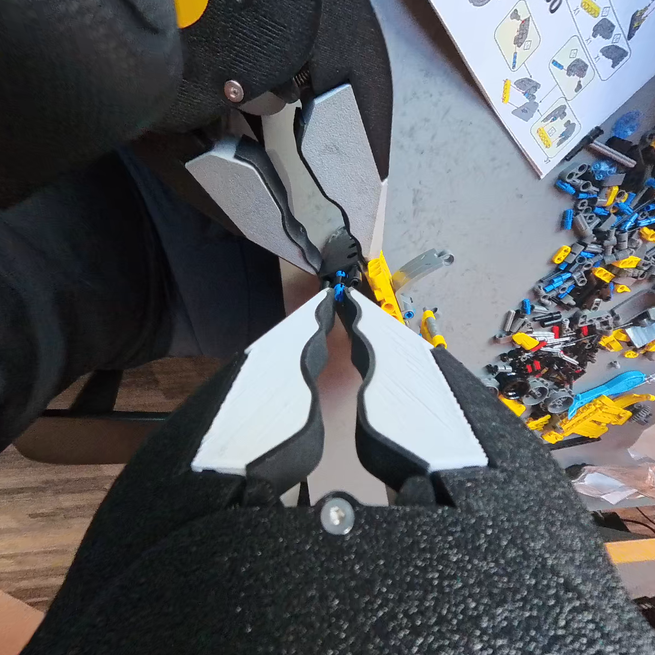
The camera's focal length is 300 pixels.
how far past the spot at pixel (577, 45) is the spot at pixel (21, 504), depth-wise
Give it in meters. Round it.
1.56 metres
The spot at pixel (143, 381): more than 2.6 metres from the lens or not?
no
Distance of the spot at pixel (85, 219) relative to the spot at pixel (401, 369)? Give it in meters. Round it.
0.28 metres
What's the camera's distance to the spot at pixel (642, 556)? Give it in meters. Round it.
0.50 metres
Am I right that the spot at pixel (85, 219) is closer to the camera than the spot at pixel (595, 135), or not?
no
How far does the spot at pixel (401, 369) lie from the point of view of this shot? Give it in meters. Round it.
0.09 metres
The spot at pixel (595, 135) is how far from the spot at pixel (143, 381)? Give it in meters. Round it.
1.44 metres
